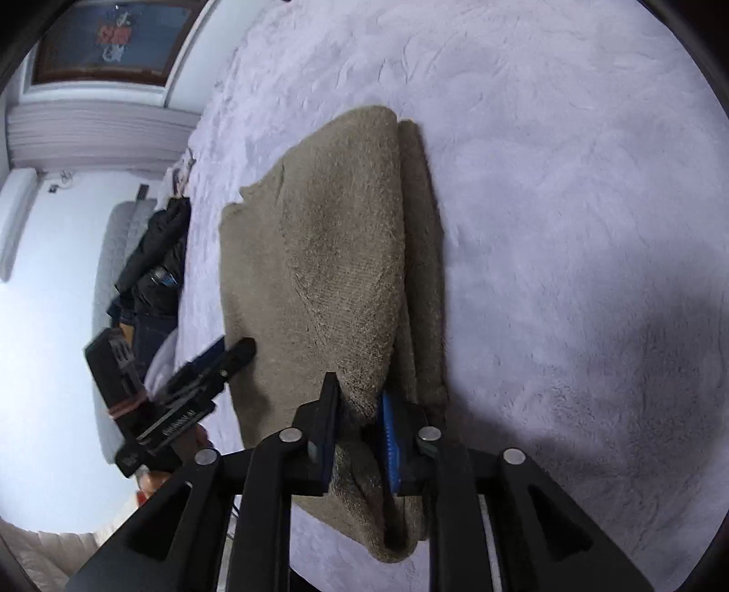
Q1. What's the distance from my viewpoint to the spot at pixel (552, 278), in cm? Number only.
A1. 8.1

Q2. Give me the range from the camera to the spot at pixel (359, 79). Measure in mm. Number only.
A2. 159

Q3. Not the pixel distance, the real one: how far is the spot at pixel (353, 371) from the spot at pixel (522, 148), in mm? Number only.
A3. 117

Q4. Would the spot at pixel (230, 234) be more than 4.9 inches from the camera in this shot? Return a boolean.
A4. true

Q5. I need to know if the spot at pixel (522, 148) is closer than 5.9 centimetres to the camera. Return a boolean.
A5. false

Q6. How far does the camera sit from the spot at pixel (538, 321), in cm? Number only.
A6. 8.5

